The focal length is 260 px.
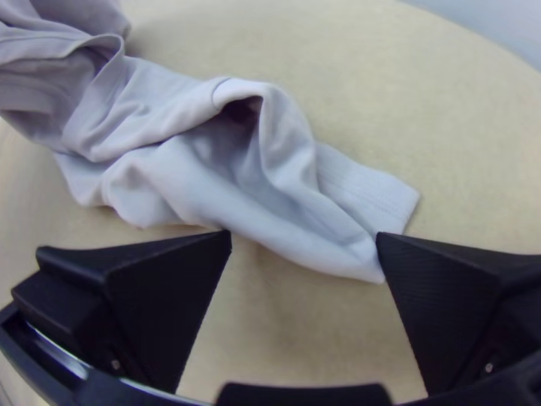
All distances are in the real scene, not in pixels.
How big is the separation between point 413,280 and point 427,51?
0.193 m

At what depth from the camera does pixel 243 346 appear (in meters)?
0.117

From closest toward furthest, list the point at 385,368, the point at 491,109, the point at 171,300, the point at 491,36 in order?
the point at 171,300 → the point at 385,368 → the point at 491,109 → the point at 491,36

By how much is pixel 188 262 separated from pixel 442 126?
6.41 inches

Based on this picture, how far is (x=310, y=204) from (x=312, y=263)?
2.6 centimetres

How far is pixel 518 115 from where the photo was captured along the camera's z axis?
4.90 inches

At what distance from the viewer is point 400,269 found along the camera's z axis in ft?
0.271

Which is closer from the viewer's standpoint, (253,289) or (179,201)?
(179,201)

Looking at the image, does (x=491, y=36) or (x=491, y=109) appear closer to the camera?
(x=491, y=109)

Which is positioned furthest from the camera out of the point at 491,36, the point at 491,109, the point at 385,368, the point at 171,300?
the point at 491,36

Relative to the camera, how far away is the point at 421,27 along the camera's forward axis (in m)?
0.169

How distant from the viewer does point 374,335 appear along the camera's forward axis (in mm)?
108

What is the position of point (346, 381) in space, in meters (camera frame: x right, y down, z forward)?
(0.033, 0.091, 0.102)

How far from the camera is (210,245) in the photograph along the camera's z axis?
3.62 inches

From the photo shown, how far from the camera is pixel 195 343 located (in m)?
0.122

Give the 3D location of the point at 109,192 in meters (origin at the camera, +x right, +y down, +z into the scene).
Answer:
(-0.086, -0.003, 0.118)

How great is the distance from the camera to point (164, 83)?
0.146m

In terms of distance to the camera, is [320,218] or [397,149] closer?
[320,218]

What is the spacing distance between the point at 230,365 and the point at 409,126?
17.3 centimetres

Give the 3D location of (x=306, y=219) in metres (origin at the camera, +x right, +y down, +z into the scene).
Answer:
(0.015, 0.007, 0.112)

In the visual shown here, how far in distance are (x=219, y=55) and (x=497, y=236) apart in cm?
24.5

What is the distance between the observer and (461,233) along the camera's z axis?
0.113 m

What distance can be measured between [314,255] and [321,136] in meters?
0.077
